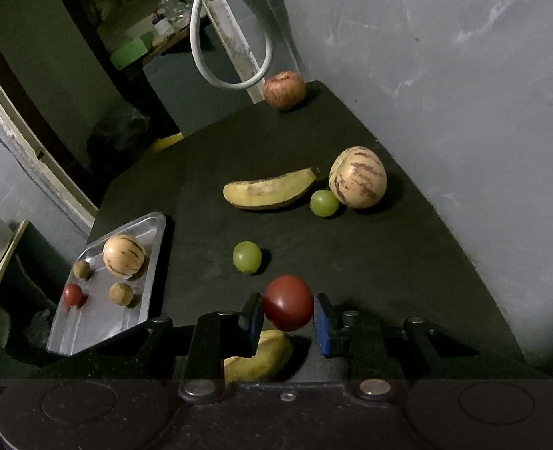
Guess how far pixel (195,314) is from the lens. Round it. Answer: 0.27 metres
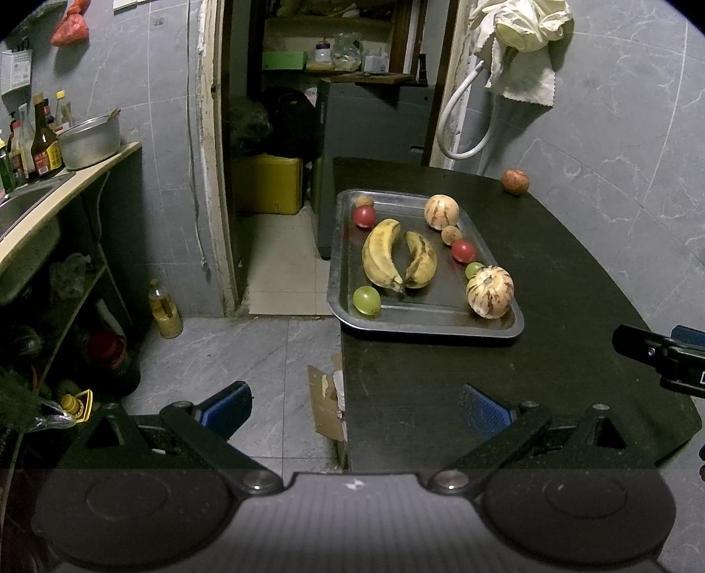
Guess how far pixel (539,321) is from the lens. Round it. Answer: 0.35 metres
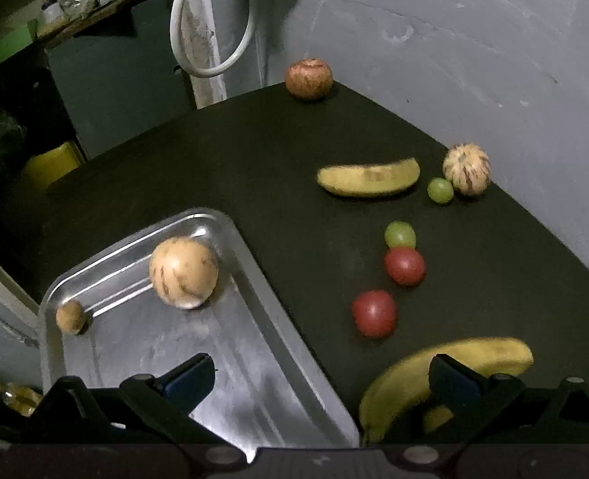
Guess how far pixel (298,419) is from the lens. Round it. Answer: 0.20 metres
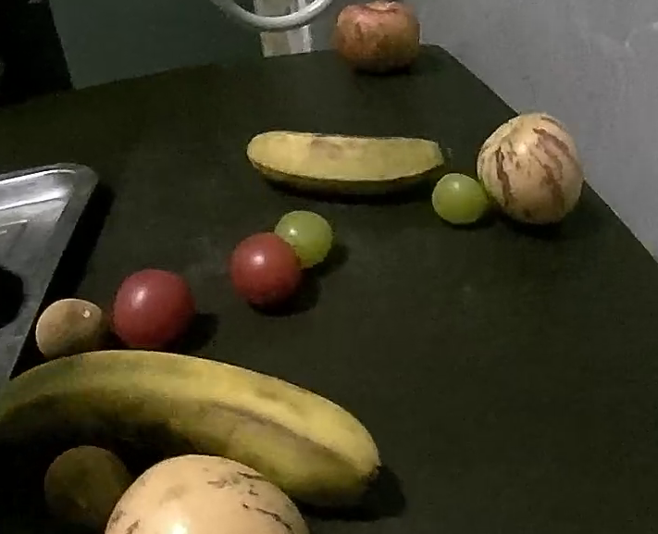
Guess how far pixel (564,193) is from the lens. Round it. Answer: 0.31 metres
